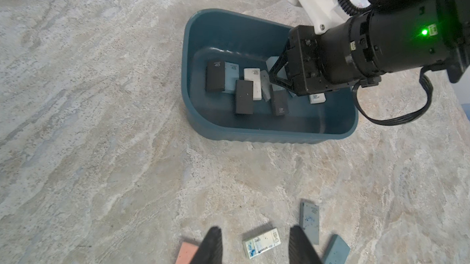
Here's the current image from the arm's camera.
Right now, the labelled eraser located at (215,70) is 0.25 m from the gripper tips.
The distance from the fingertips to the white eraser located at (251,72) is 0.26 m.
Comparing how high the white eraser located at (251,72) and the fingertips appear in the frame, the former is higher.
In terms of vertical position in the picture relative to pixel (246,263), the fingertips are further up.
